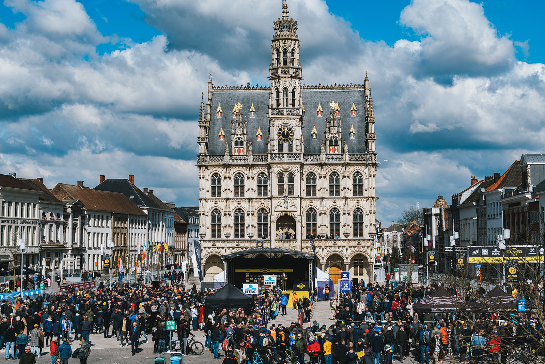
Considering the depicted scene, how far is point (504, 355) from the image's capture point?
16.4 m

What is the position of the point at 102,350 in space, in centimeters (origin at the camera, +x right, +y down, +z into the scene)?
(-745, 737, 2995)

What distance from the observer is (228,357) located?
19.8 m

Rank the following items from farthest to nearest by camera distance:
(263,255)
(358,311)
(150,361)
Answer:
1. (263,255)
2. (358,311)
3. (150,361)

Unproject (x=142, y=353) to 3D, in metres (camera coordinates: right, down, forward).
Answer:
(-5.51, 7.27, 28.92)

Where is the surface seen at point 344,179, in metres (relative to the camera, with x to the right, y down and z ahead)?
(7.49, -0.25, 71.31)

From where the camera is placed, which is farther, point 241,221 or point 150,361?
point 241,221

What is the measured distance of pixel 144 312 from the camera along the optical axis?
32.2 meters

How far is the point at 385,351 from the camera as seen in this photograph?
80.6ft

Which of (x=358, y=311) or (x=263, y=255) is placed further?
(x=263, y=255)

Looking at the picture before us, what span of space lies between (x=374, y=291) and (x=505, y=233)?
52.5 ft

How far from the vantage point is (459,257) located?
51594 millimetres

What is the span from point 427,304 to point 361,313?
5223mm

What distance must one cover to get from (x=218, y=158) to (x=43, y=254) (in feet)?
74.6

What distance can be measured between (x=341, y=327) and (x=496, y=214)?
5621 cm

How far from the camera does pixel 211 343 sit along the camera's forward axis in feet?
94.5

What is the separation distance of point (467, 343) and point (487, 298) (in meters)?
4.04

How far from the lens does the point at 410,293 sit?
42.5 metres

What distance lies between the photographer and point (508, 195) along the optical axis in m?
72.6

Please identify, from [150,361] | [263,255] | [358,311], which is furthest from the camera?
[263,255]

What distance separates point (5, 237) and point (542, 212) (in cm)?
5183

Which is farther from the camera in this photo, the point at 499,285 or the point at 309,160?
the point at 309,160

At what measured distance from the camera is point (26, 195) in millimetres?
73625
